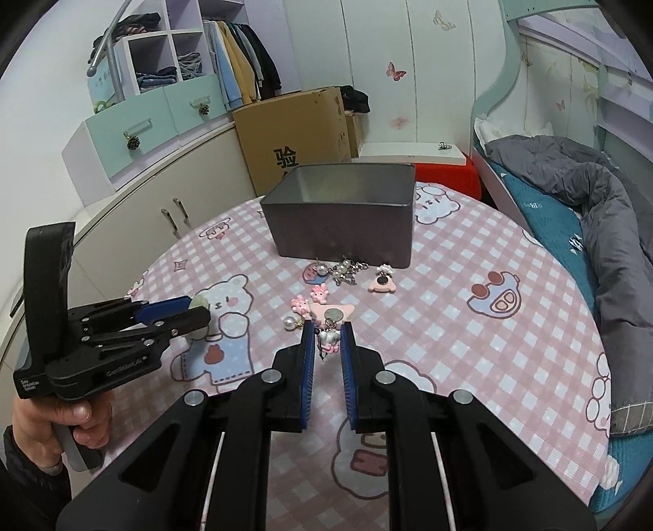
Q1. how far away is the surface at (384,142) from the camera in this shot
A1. About 150.7 centimeters.

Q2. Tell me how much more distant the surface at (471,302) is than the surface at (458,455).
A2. About 14.3 centimeters.

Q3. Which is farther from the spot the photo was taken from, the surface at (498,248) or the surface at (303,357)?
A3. The surface at (498,248).

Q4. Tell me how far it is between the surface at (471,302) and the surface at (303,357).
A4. About 16.6 centimeters.

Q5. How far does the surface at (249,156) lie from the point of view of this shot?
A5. About 107.4 centimeters.

